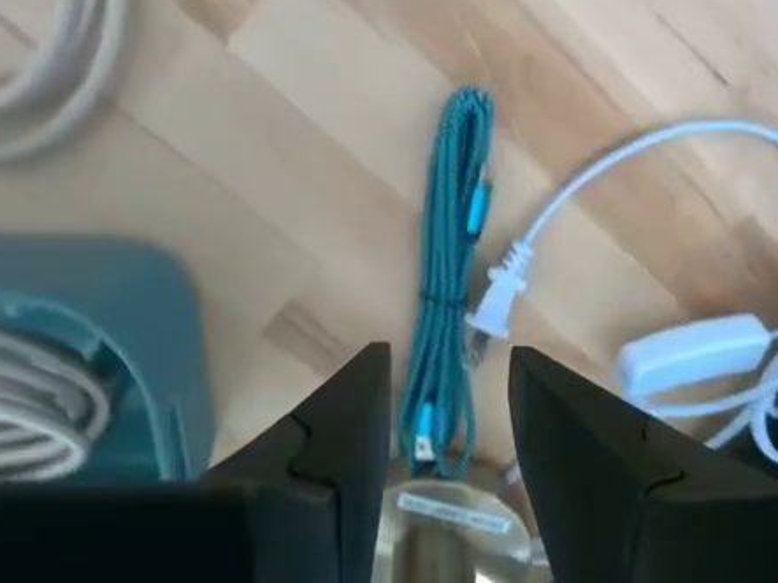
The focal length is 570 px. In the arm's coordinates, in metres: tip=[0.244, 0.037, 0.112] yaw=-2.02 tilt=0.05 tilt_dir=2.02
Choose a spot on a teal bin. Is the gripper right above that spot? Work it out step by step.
Teal bin: pixel (93, 294)
Spot straight below the gripper: (435, 200)
Error right in the image ≈ -0.111 m
Error up in the image ≈ -0.020 m
Image right, in the arm's axes = (cos(yaw), sin(yaw)) = (cos(-2.02), sin(-2.02)) = (-0.434, -0.901)
Image up, in the arm's axes = (-sin(yaw), cos(yaw)) = (0.901, -0.434)
Move = error right × image right + error up × image up = -0.111 × (-0.434, -0.901) + (-0.020) × (0.901, -0.434) = (0.030, 0.109) m
Goal = tip + move = (0.244, 0.037) + (0.030, 0.109) = (0.274, 0.146) m
Distance to move = √(0.030² + 0.109²) = 0.113 m
Lined up (within 0.02 m)? 0.113 ≥ 0.02, so no
